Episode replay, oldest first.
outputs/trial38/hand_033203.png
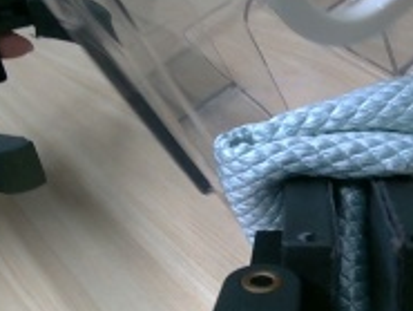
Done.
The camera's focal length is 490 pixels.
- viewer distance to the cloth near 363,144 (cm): 9
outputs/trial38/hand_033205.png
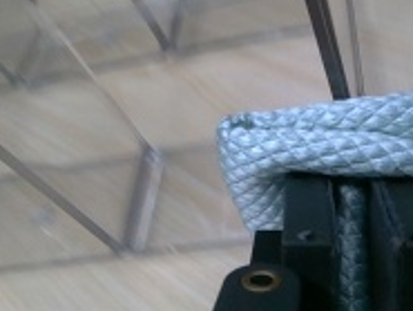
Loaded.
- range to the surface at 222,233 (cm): 15
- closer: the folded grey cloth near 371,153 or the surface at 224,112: folded grey cloth near 371,153
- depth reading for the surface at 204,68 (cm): 21
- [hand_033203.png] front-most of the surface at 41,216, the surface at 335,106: surface at 335,106
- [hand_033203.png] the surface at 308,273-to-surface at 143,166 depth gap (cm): 20
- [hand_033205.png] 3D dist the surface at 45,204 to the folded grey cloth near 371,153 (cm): 14
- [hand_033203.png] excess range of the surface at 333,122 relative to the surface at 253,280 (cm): 2
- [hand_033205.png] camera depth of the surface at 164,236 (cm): 16
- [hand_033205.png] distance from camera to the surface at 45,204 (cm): 20
